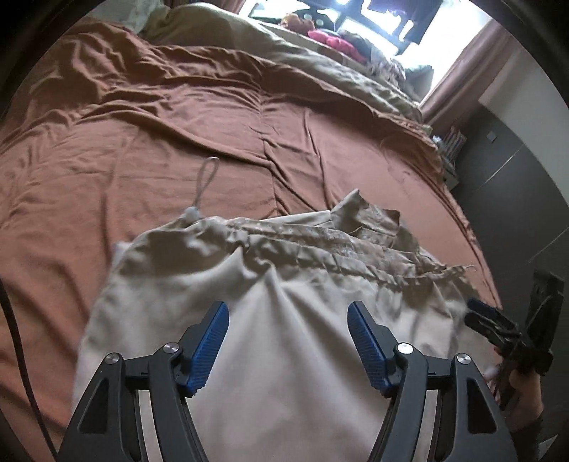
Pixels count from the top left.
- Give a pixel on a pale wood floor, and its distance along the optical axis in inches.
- not found
- Say which is nearer to the lens: the point at 112,240 or the brown bedcover @ 160,149.
- the point at 112,240
- Which is farther away in this picture, the point at 451,302 or the point at 152,245?
- the point at 451,302
- How far does the point at 390,171 sit from the point at 467,235 in inches?
- 16.1 inches
- At which pixel can you see the beige jacket, and how far away, in inches?
- 291,306, 7.9 inches
